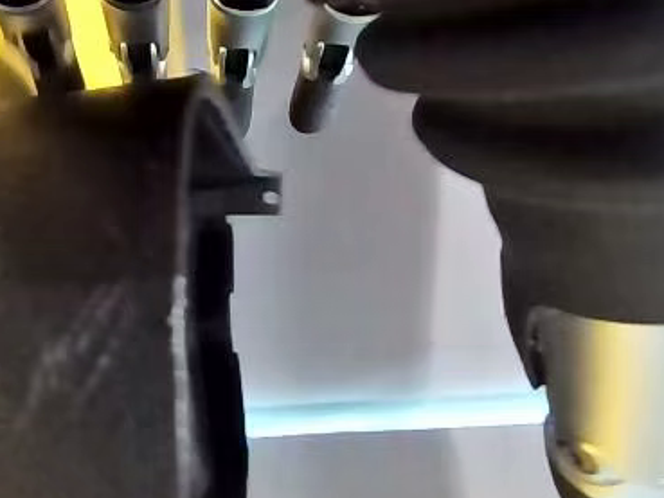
measured distance the housing at x=22, y=378 to the point at x=26, y=119 ... 4.4 cm.
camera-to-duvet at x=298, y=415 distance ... Not in this picture.
